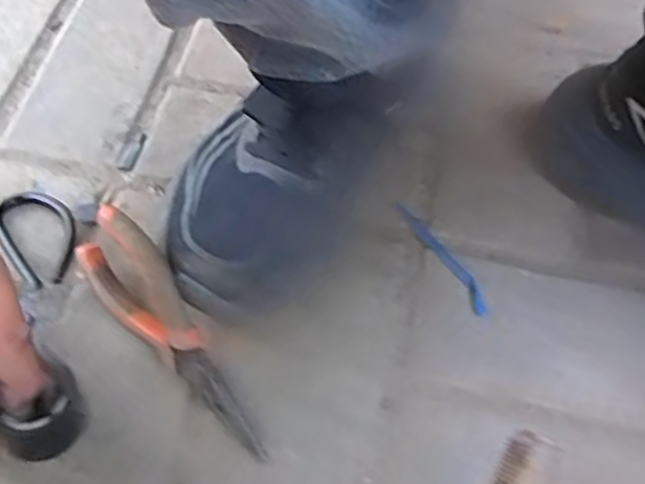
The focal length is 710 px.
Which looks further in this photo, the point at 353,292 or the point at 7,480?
the point at 353,292

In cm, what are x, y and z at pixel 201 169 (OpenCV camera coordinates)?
(-7.2, -4.4, 42.1)

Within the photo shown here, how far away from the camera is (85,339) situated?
39.9cm

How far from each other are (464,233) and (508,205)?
43 millimetres

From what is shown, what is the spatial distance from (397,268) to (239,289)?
0.113 m

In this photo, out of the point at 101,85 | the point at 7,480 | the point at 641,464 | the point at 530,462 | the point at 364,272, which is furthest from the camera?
the point at 101,85

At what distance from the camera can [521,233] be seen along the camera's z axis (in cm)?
47.6

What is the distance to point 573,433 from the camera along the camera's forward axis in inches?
15.57

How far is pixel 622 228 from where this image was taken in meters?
0.481

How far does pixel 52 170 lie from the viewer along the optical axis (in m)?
0.466

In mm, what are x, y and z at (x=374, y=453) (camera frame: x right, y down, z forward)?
(27, 111, 378)

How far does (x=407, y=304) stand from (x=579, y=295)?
10.4 centimetres

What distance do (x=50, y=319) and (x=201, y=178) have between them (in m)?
0.123

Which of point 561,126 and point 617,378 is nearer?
point 617,378

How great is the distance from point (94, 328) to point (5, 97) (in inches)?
8.23

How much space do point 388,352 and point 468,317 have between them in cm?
5.3

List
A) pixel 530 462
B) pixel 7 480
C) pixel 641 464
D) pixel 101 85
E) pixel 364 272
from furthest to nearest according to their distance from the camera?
pixel 101 85, pixel 364 272, pixel 641 464, pixel 7 480, pixel 530 462

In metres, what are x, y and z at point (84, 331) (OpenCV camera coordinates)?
(-0.139, 0.052, 0.402)

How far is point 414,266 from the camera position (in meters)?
0.451

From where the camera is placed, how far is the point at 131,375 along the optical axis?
0.391m

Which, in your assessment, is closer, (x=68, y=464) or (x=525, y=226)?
(x=68, y=464)

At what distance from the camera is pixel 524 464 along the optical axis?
0.710 feet

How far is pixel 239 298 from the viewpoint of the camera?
383 millimetres
